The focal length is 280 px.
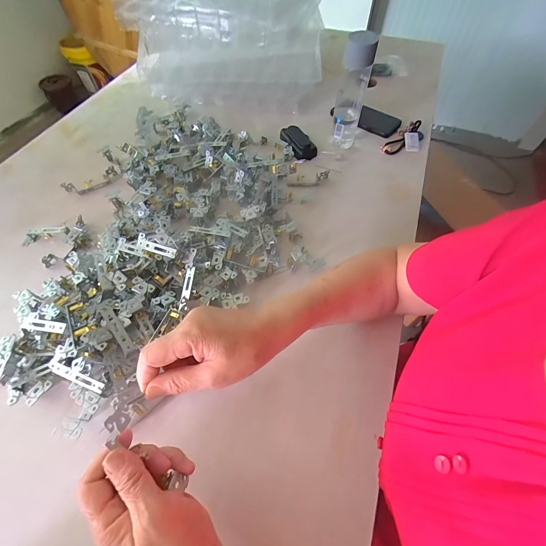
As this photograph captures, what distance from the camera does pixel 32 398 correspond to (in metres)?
0.36

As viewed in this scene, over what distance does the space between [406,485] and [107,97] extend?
43.76 inches

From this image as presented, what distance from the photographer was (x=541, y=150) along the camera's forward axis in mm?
1830

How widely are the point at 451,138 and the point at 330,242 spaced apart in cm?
207.7

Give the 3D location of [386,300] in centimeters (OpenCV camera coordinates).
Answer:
(15.2, 3.7, 37.8)

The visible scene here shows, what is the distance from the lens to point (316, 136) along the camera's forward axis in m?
0.70

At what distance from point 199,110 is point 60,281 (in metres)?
0.56

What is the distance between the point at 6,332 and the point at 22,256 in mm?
146

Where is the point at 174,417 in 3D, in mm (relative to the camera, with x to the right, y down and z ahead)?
(-124, 182, 356)

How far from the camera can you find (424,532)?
0.22 metres

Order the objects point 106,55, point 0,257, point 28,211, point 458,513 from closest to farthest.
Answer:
point 458,513 → point 0,257 → point 28,211 → point 106,55

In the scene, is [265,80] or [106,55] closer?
[265,80]

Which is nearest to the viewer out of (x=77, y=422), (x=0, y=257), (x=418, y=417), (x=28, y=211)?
(x=418, y=417)

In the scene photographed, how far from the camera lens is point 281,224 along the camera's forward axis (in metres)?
0.53

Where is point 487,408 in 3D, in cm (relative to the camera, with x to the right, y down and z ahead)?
(16.3, 10.3, 21.4)

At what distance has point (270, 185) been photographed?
54.7 cm

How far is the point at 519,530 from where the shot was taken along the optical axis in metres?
0.17

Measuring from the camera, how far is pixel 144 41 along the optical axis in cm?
68.1

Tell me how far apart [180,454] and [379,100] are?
1032 mm

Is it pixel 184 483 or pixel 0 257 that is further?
pixel 0 257

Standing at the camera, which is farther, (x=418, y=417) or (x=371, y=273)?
(x=371, y=273)

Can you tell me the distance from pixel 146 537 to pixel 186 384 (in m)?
0.11

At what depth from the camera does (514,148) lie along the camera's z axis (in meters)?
1.87
